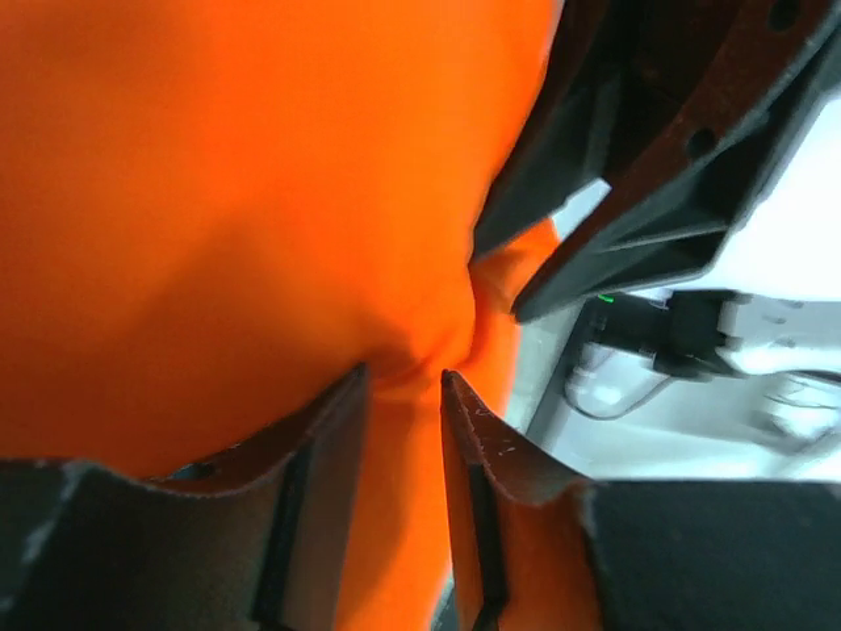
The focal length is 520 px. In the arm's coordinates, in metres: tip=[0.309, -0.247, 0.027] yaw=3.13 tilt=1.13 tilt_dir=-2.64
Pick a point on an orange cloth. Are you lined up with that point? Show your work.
Orange cloth: pixel (243, 184)
Where the gripper would land, going straight down: (392, 378)
Gap right in the picture ≈ -0.039 m
Gap up in the picture ≈ 0.061 m
Picture right, in the arm's axes = (cos(yaw), sin(yaw)) = (cos(3.13), sin(3.13)) = (-1.000, 0.012)
Picture up, in the arm's axes = (-sin(yaw), cos(yaw)) = (-0.012, -1.000)
Move = gap right * picture right + gap up * picture up = -0.039 * (-1.000, 0.012) + 0.061 * (-0.012, -1.000) = (0.038, -0.061) m
Target = tip + move = (0.309, -0.247) + (0.038, -0.061) = (0.347, -0.308) m
Distance to move = sqrt(0.038^2 + (-0.061)^2) = 0.072 m
Lined up (within 0.02 m)? 0.072 >= 0.02, so no
